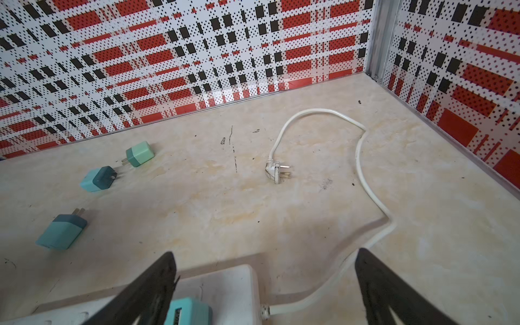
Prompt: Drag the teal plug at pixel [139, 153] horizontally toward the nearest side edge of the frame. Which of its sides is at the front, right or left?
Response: left

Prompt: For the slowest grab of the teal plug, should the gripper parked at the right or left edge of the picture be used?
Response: right

